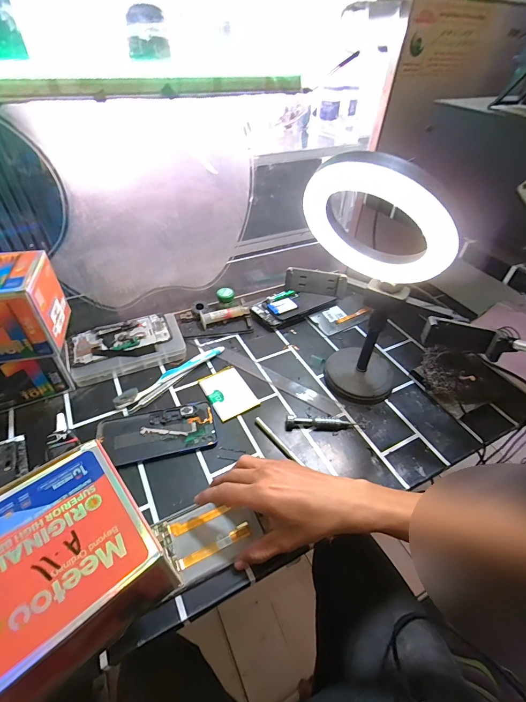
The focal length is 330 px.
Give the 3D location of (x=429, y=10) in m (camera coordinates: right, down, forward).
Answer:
(0.217, -0.442, 0.432)

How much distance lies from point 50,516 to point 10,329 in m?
0.267

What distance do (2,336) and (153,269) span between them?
234 millimetres

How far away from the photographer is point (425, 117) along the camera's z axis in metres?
0.477

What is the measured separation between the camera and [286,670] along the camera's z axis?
85.6 cm

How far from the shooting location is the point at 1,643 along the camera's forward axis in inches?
6.38

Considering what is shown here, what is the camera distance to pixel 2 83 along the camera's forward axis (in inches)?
13.20

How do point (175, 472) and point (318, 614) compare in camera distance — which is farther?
point (318, 614)

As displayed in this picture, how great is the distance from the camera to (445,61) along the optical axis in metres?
0.480

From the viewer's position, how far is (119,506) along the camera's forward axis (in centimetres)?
20.8

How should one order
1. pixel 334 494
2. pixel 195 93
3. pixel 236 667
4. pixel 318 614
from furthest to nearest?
1. pixel 236 667
2. pixel 318 614
3. pixel 195 93
4. pixel 334 494

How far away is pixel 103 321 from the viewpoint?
0.563 meters

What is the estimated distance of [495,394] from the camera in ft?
1.678

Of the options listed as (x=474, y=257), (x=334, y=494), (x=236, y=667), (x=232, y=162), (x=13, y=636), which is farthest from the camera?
(x=236, y=667)

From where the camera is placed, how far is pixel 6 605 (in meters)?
0.170

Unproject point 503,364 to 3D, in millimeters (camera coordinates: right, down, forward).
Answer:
(396, 22, 548)

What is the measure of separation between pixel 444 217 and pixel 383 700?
0.500 meters

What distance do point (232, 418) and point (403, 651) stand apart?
0.425m

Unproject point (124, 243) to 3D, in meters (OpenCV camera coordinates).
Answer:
(-0.209, -0.162, 0.502)

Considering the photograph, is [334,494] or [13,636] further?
[334,494]

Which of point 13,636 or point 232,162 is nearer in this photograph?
point 13,636

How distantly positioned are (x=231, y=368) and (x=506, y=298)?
0.490 m

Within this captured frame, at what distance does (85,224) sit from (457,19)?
0.582 metres
